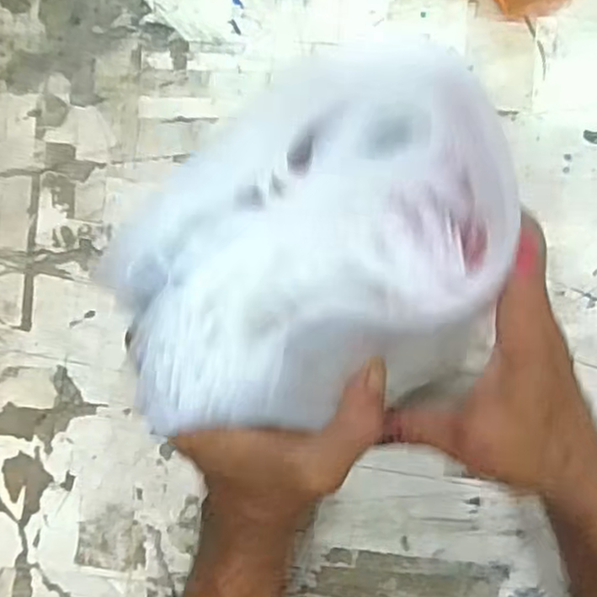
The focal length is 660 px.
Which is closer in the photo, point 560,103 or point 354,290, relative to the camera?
point 354,290

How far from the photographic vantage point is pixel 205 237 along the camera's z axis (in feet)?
0.77

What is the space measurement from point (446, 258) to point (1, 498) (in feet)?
1.24

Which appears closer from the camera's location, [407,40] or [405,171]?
[405,171]

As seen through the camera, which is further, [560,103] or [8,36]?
[8,36]

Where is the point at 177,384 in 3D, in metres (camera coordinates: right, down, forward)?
(-0.042, 0.031, 0.235)

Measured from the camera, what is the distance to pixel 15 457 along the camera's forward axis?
1.516 ft

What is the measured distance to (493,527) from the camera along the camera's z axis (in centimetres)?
41.3

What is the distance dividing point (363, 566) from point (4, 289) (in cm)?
30.5

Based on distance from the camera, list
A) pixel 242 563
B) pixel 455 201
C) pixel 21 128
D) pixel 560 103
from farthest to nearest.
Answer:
pixel 21 128 → pixel 560 103 → pixel 242 563 → pixel 455 201

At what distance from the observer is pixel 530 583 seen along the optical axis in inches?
16.10

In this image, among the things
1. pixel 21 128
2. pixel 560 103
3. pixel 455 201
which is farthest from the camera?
pixel 21 128

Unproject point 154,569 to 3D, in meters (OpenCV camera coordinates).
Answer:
(-0.094, 0.180, 0.442)

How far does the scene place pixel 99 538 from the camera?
1.476 feet

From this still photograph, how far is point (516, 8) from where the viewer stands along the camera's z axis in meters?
0.42

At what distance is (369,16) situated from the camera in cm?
45.2

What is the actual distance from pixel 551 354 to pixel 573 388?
0.02 meters

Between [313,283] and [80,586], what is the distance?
32.8 cm

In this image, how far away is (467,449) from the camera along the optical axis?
304 mm

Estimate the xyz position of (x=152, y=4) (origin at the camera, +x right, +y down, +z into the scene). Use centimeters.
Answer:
(-9.9, -20.2, 47.4)

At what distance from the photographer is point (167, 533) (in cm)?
44.5

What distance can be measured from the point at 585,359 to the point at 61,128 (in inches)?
15.21

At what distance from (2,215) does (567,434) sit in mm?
391
